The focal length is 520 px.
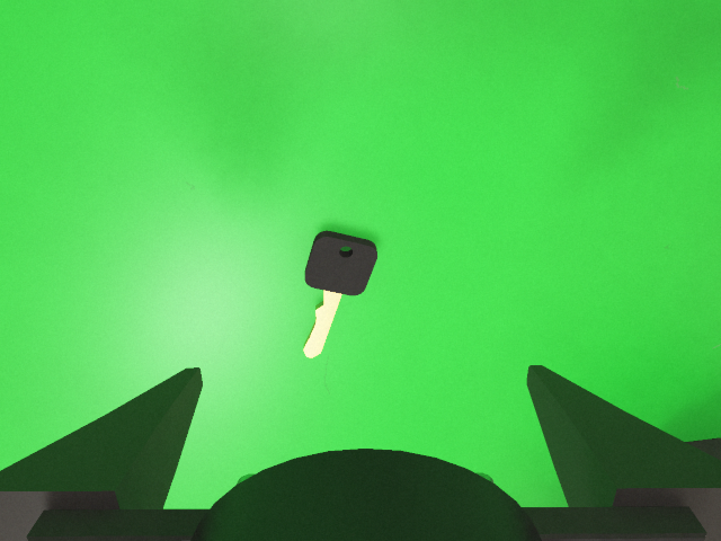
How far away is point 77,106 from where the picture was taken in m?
0.128

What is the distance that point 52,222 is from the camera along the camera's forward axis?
14.6cm

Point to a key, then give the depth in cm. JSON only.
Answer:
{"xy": [336, 278], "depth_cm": 15.9}

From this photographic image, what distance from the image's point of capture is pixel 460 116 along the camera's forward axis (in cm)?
13.4

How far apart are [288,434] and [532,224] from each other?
0.407 ft

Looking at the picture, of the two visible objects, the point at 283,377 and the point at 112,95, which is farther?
the point at 283,377

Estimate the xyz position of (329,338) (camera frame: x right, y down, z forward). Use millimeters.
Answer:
(-11, 23, 178)

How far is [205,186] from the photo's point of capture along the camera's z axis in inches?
5.60

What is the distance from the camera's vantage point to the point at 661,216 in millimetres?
156

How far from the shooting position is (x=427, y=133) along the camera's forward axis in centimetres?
13.7

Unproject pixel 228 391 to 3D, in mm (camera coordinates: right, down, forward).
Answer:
(-49, 44, 191)

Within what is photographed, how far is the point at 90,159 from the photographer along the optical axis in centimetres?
13.6

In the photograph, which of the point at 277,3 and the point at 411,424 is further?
the point at 411,424

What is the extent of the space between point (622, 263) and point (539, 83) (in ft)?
0.224

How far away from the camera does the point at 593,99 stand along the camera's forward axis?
0.133 m

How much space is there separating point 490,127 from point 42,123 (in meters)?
0.114

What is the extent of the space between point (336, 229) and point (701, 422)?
179 millimetres
